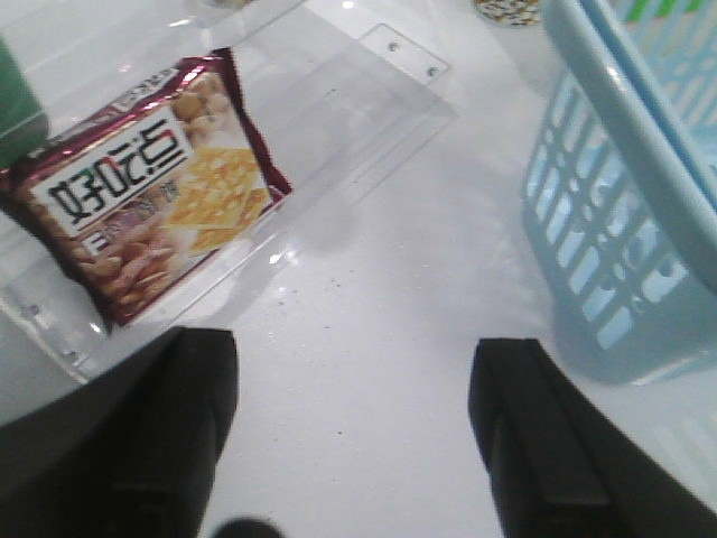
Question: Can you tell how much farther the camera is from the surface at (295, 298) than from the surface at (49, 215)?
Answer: My estimate is 9.6 cm.

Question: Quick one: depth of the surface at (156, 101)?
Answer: 30.0 cm from the camera.

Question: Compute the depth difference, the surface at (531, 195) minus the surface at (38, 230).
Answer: About 9.7 cm.

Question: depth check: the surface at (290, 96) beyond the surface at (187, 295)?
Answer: yes

